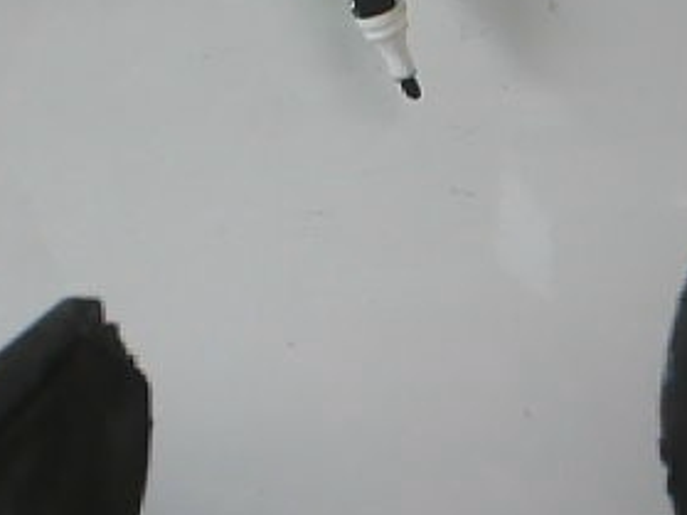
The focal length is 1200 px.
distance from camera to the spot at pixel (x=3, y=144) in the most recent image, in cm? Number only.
37.9
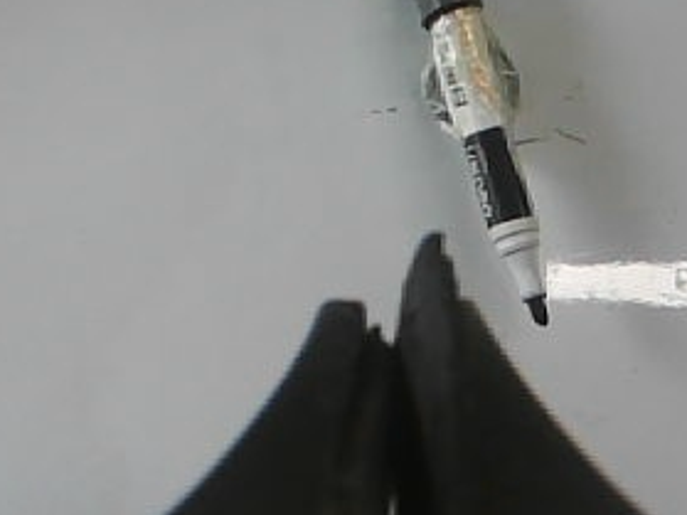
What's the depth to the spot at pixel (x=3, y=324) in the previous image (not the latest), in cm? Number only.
42.2
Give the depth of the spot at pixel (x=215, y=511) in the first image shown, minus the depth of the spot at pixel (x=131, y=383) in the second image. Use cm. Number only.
9.3
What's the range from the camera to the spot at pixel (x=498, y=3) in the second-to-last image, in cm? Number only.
35.0
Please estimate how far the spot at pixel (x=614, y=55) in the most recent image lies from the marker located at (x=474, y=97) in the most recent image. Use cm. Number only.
5.6
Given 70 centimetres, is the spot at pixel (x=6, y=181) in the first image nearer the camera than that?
Yes
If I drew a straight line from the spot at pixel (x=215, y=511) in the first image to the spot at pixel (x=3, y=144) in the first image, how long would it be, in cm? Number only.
17.2
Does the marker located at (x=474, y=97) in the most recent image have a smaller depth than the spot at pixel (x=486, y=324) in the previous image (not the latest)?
Yes
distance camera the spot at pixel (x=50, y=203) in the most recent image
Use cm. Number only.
38.9
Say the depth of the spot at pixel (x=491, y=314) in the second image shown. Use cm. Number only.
37.4
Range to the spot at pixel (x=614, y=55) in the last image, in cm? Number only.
37.7
